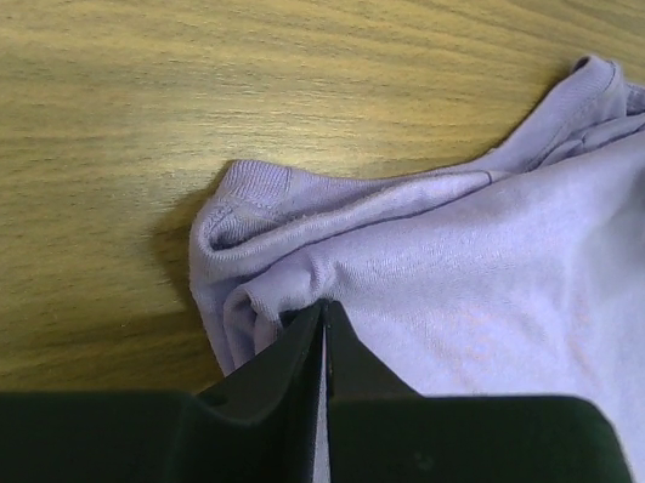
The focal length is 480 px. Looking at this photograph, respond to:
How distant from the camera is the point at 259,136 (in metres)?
0.142

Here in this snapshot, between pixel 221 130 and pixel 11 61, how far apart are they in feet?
0.163

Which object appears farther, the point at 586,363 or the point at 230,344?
the point at 586,363

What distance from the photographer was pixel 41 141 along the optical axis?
113 mm

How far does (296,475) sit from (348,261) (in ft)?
0.285

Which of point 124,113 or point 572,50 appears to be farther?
point 572,50

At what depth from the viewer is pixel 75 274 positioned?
0.119 m

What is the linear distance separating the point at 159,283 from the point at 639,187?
21.9 centimetres

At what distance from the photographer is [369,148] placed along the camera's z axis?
16.5 centimetres

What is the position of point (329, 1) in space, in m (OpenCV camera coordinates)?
(0.002, -0.075, 0.150)

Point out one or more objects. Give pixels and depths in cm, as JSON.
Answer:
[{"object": "purple t-shirt", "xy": [497, 282], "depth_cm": 18.7}]

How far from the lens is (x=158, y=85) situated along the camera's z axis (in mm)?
125

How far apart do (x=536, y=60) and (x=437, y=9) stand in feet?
0.216

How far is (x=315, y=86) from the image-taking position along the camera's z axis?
0.494 ft

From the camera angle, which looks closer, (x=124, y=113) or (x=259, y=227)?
(x=124, y=113)

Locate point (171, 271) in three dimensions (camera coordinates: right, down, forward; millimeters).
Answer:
(-41, 8, 133)

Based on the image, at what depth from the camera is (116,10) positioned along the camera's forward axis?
0.118 metres

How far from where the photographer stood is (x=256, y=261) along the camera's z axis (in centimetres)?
13.7
